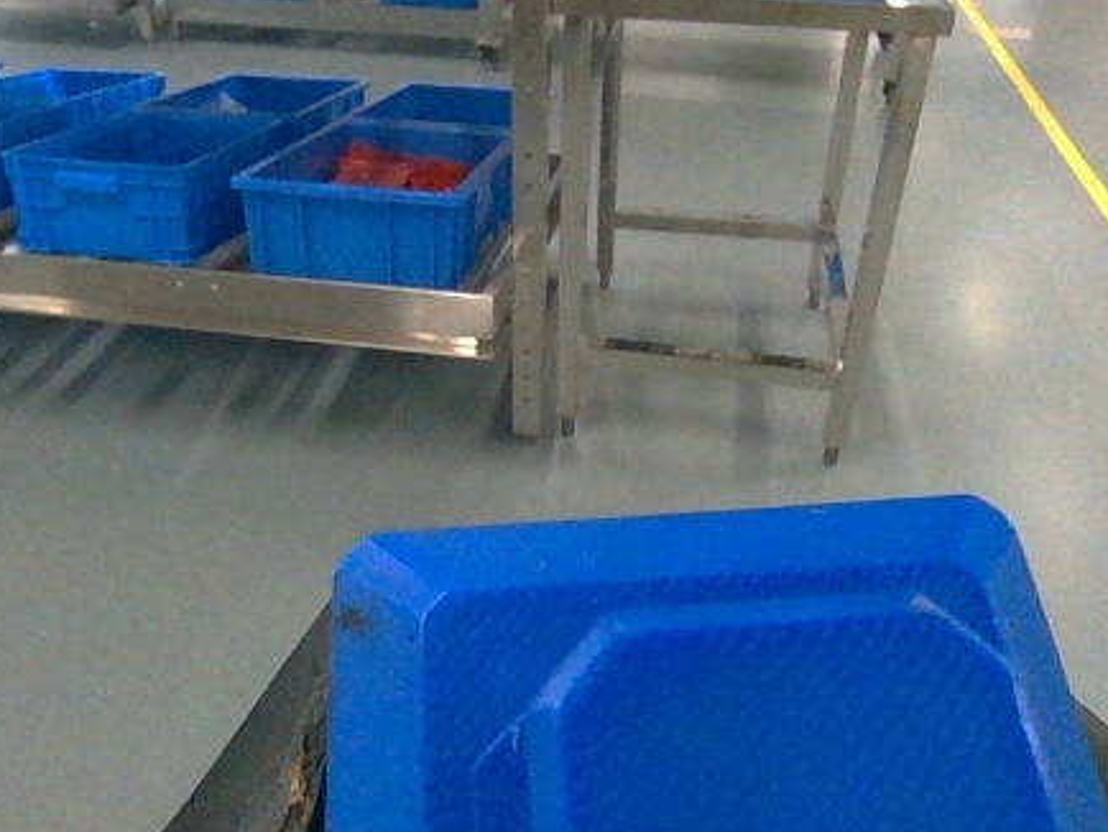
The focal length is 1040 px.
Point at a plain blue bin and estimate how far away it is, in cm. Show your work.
Location: (774, 731)
Opposite edges: (330, 728), (1081, 728)
Size in pixels = 1081 - 330 = 751 px
Real size: about 4.9 cm
Distance = focal length * real size / size in pixels = 1040 * 4.9 / 751 = 6.8 cm
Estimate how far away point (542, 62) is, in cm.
144.3
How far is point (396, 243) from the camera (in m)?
1.520
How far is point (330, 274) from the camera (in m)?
1.563
